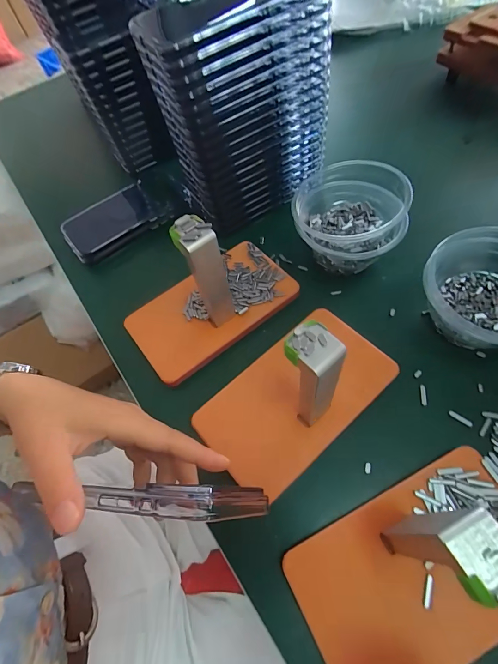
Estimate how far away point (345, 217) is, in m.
0.326
